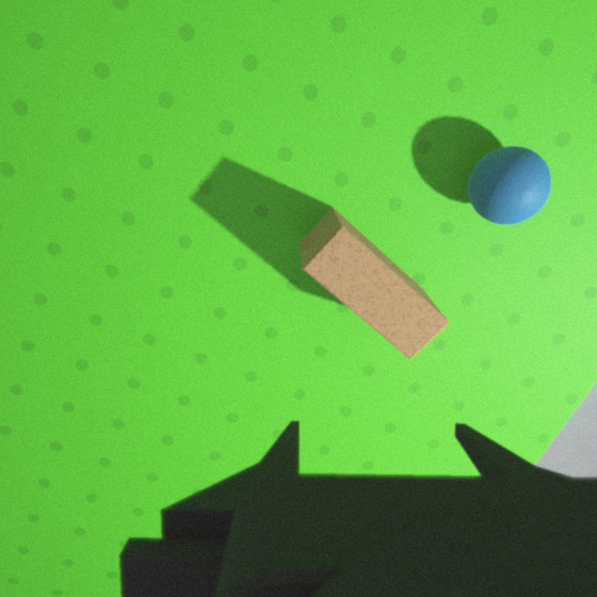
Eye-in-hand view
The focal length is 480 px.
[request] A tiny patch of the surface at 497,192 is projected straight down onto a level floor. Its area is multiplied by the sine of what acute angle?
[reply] ~52°
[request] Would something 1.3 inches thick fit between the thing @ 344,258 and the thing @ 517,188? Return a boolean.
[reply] True
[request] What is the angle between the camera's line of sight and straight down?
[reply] ~21°
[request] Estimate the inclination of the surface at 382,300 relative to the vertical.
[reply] ~90°
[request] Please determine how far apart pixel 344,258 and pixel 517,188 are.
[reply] ~3.8 inches
